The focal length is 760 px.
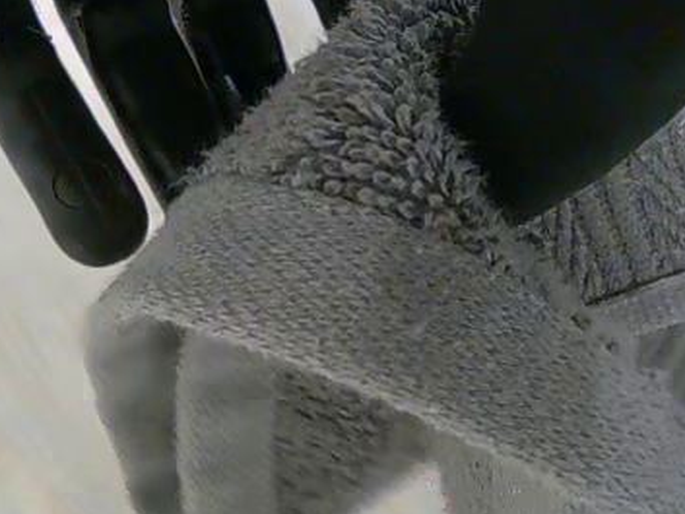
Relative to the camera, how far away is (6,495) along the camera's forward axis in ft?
1.662

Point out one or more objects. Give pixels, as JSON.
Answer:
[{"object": "towel", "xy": [420, 303]}]

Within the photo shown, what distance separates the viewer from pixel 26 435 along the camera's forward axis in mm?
521

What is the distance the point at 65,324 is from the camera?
0.549 metres

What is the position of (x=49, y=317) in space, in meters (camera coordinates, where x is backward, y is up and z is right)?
(-0.550, -0.044, -0.216)

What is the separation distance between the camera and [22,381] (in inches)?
20.98

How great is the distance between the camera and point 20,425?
0.523 metres

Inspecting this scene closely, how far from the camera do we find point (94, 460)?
518mm

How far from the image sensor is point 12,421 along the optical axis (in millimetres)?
523

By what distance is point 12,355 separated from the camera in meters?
0.539
